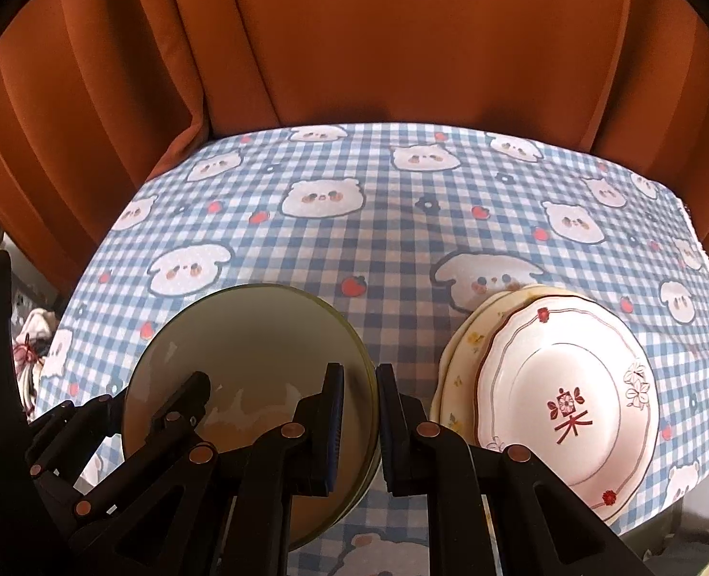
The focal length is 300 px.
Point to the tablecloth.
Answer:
(384, 238)

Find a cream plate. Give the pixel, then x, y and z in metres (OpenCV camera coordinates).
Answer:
(460, 353), at (0.071, 0.043, 0.185)

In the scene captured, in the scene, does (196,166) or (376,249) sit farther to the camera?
(196,166)

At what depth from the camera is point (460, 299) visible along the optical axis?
0.840ft

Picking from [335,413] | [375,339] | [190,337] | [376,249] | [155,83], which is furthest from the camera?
[155,83]

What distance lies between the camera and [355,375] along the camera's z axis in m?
0.111

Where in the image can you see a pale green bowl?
[263,344]

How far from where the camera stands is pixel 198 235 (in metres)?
0.328

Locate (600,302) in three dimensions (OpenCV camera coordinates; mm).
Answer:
(268, 13, 240)

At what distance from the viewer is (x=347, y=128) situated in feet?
1.488

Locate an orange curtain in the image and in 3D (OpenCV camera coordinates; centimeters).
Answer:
[359, 56], at (0.7, -35.7, 35.2)

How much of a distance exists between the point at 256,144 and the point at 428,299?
1.309 ft

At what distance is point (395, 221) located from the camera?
313mm

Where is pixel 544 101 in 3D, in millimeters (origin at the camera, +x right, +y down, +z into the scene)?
(323, -325, 353)

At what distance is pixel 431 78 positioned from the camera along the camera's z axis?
1.230 ft

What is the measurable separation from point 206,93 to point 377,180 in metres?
0.343

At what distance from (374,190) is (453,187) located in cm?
10.2

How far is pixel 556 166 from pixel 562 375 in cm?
39.4

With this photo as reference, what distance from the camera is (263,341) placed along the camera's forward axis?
0.140 m

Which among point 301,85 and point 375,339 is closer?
point 375,339

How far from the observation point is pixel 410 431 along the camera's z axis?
0.076 m
